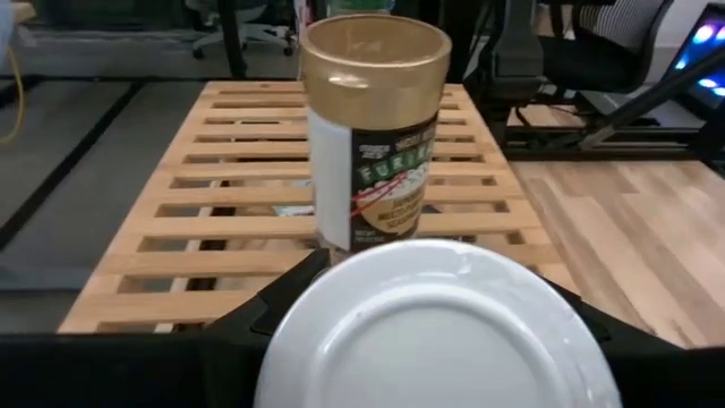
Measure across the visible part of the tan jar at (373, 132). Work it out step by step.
Physical size ≈ 5.2 cm
Endpoints: (309, 139), (435, 126)
Size in pixels = √((435 - 309)² + (139 - 126)²) = 127 px
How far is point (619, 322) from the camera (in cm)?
6.4
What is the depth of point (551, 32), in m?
1.917
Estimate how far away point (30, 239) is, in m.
1.296
